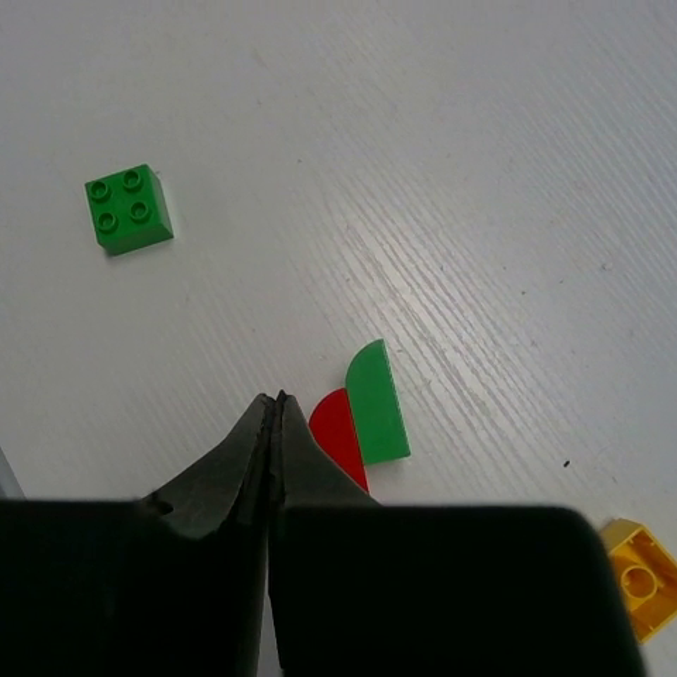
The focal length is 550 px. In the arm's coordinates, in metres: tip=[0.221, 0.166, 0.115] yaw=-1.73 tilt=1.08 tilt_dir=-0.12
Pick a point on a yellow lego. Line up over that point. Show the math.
Yellow lego: at (657, 588)
Spot straight below the gripper: (304, 427)
Error right in the picture ≈ 0.137 m
Error up in the picture ≈ -0.062 m
Picture right, in the arm's axes = (cos(yaw), sin(yaw)) = (cos(-1.73), sin(-1.73)) = (-0.159, -0.987)
Picture up, in the arm's axes = (-sin(yaw), cos(yaw)) = (0.987, -0.159)
Move = error right × picture right + error up × picture up = 0.137 × (-0.159, -0.987) + (-0.062) × (0.987, -0.159) = (-0.083, -0.125) m
Target = tip + move = (0.221, 0.166) + (-0.083, -0.125) = (0.138, 0.041) m
Distance to move = √((-0.083)² + (-0.125)²) = 0.150 m
Lined up before the move (within 0.02 m)? 0.150 ≥ 0.02, so no
